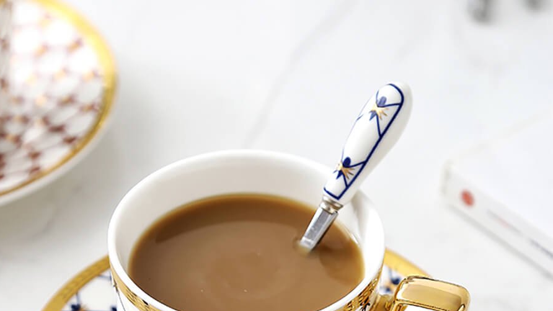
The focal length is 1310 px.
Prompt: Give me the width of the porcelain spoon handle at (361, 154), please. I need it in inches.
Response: 0.4 inches

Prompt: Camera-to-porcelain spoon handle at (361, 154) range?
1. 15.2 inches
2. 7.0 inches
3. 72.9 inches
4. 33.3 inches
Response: 1. 15.2 inches

